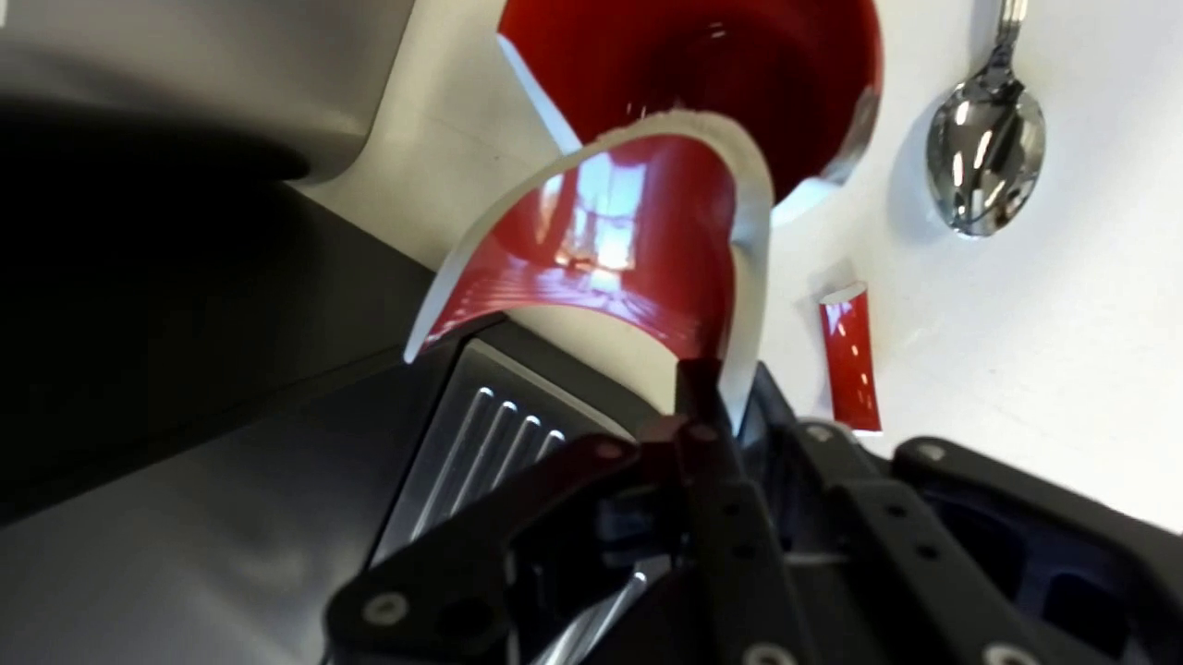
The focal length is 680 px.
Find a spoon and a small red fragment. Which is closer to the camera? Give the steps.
Spoon: pixel (985, 157), depth ~ 21.6 cm
Small red fragment: pixel (850, 366), depth ~ 25.3 cm
Compare the depths: 21.6 < 25.3
Closer to the camera: spoon
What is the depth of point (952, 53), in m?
0.229
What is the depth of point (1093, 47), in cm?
21.5
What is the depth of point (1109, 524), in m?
0.100
